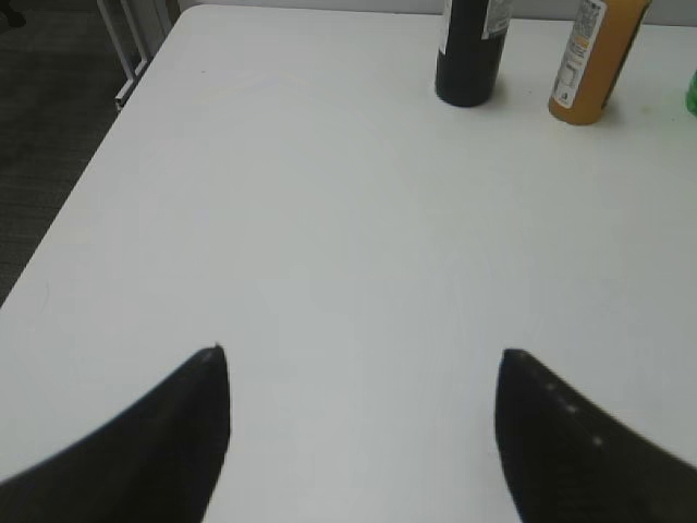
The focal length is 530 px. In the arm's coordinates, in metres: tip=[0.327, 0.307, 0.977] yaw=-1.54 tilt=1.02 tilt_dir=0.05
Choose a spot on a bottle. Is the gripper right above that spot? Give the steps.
Bottle: pixel (606, 27)
Spot straight below the gripper: below the image
Gap right in the image ≈ 0.201 m
Gap up in the image ≈ 0.365 m
Image right, in the arm's axes = (cos(yaw), sin(yaw)) = (cos(-1.54), sin(-1.54)) = (0.031, -1.000)
Image up, in the arm's axes = (-sin(yaw), cos(yaw)) = (1.000, 0.031)
Move = gap right × image right + gap up × image up = 0.201 × (0.031, -1.000) + 0.365 × (1.000, 0.031) = (0.371, -0.190) m
Goal = tip + move = (0.327, 0.307) + (0.371, -0.190) = (0.698, 0.117) m
Distance to move = √(0.371² + (-0.190)²) = 0.417 m
Lined up (within 0.02 m)? 0.417 ≥ 0.02, so no
